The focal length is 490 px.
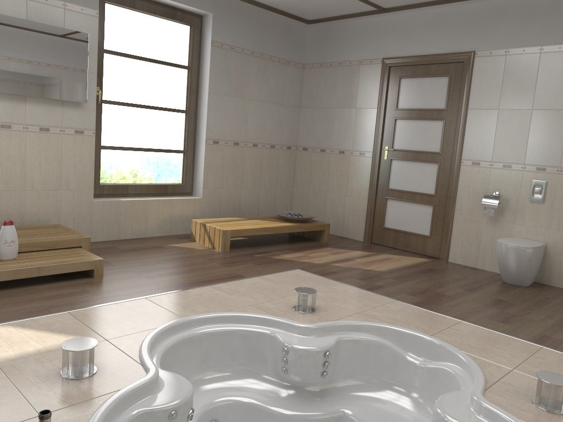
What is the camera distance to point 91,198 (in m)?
4.62

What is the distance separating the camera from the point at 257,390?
2897mm

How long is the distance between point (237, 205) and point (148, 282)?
98.4 inches

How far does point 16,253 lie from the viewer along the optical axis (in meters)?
3.38

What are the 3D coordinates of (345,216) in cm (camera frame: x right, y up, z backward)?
(79, -6, -601)

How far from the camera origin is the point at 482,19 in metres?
4.75

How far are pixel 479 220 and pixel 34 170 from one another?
4.18m

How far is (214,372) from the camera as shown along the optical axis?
9.62 feet

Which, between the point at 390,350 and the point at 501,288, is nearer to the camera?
the point at 390,350

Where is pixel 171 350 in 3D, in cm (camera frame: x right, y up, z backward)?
(-60, -76, -267)

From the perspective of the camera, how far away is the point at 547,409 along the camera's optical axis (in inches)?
85.0

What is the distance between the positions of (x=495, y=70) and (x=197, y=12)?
3.13 m

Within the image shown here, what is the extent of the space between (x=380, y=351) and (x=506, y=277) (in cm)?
198

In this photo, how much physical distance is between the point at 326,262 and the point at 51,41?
3080 millimetres

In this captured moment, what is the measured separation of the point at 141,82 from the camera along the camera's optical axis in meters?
5.00

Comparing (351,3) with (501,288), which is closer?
(501,288)

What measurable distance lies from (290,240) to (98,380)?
11.8ft

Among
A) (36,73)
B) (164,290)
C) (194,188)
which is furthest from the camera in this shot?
(194,188)

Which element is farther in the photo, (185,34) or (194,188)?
(194,188)

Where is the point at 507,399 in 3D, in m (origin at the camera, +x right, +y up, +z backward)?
(1.03, -0.86, -2.23)

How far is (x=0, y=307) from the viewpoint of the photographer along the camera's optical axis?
2.84 m

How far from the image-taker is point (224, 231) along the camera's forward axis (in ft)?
15.3

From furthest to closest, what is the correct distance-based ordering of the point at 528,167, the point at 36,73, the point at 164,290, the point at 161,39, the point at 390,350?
the point at 161,39, the point at 528,167, the point at 36,73, the point at 164,290, the point at 390,350
